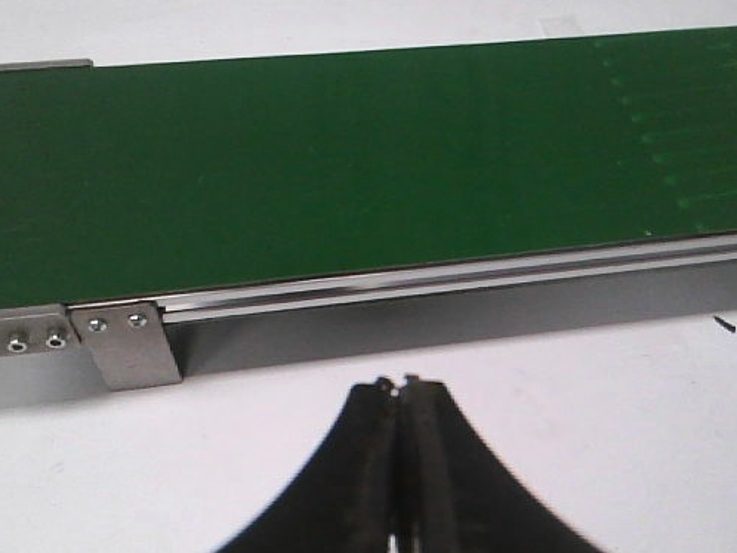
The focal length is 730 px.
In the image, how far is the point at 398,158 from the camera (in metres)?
0.36

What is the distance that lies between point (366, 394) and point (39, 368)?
306mm

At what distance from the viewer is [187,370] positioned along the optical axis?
368 millimetres

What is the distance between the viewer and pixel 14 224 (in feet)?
1.07

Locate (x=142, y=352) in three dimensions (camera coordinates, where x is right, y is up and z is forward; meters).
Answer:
(-0.101, -0.034, 0.334)

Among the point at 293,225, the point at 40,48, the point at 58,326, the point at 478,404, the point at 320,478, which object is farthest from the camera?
the point at 40,48

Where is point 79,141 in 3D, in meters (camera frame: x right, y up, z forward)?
(-0.139, 0.065, 0.359)

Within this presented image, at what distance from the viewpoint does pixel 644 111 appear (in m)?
0.38

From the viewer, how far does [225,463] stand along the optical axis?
342 mm

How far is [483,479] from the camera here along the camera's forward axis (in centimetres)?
8.2

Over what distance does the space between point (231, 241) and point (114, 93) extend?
117 mm

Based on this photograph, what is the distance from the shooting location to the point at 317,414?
0.36m

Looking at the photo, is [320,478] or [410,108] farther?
[410,108]

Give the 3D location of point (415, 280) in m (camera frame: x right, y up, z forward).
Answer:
(0.021, -0.002, 0.323)

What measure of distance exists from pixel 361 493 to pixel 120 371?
0.953 ft

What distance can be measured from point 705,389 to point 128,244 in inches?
11.40

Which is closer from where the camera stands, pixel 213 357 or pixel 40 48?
pixel 213 357

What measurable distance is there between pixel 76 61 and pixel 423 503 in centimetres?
37.6

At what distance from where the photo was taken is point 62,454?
0.34m

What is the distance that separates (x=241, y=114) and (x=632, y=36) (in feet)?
0.76

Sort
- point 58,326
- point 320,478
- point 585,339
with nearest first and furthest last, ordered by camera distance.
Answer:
point 320,478
point 58,326
point 585,339

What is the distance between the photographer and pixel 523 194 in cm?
34.6

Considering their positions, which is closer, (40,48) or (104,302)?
(104,302)
